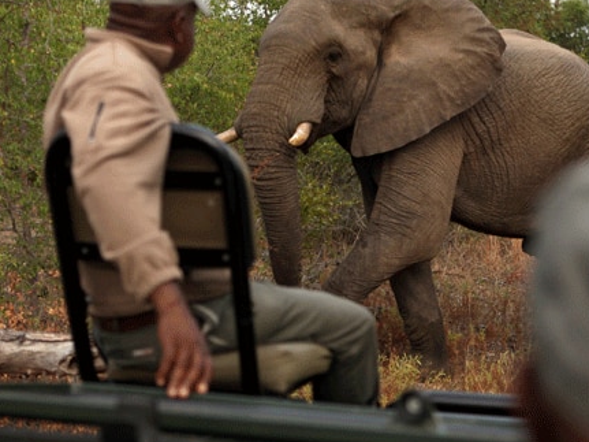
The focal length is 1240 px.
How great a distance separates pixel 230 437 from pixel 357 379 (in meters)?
1.04

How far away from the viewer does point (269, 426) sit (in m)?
2.07

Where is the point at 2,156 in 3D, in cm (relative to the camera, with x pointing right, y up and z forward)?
(-171, 38, 733)

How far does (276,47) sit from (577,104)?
2428mm

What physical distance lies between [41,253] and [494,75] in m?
3.20

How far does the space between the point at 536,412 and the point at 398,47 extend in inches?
263

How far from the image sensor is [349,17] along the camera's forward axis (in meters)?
7.85

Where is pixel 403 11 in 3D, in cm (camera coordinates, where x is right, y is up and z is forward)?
(73, 139, 822)

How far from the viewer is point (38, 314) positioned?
25.7 ft

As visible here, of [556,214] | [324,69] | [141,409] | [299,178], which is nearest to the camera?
[556,214]

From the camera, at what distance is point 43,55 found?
7648 mm

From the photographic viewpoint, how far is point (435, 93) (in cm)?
799

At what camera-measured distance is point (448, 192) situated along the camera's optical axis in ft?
26.2

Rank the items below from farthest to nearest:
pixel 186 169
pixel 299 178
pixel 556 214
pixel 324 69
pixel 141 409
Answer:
pixel 299 178 > pixel 324 69 > pixel 186 169 > pixel 141 409 > pixel 556 214

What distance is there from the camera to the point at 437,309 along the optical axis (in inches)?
321

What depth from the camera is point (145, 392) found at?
2597mm

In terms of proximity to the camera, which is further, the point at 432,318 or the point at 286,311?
the point at 432,318

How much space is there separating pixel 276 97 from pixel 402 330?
2314mm

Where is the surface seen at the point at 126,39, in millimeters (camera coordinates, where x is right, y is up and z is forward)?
(-414, 448, 3065)

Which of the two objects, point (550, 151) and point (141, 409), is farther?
point (550, 151)

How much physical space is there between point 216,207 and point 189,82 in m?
6.44

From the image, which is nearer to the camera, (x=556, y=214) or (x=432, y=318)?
(x=556, y=214)

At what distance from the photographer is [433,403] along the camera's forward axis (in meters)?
2.76
